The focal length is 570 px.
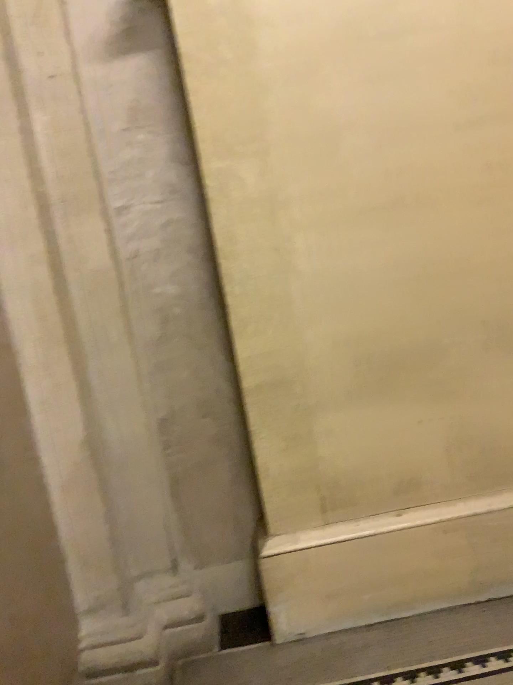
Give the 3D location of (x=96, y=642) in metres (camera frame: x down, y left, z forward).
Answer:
(1.07, 0.56, 1.99)

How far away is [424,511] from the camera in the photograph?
2.20m

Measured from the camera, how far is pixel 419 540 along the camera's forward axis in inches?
85.7

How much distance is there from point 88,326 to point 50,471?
53 centimetres

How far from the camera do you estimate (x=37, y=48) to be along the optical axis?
205 centimetres

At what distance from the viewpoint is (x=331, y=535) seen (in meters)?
2.16

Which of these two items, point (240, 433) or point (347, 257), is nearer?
point (347, 257)

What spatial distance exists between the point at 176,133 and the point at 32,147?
543 mm

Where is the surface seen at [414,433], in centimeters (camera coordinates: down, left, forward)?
(38, -61, 219)

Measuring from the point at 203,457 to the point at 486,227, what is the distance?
4.72ft

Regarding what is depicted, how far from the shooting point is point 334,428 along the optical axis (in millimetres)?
2166

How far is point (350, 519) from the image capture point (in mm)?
2199

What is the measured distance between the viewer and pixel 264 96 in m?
2.02

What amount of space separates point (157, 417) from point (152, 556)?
556 mm

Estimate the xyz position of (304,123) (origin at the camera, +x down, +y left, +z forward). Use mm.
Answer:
(-759, -177, 2041)

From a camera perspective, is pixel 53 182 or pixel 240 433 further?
pixel 240 433

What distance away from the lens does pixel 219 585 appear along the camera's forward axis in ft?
7.98

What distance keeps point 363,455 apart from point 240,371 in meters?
0.58

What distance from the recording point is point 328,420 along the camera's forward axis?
216cm

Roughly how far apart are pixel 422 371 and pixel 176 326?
0.98 metres

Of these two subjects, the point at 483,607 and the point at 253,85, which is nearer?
the point at 253,85
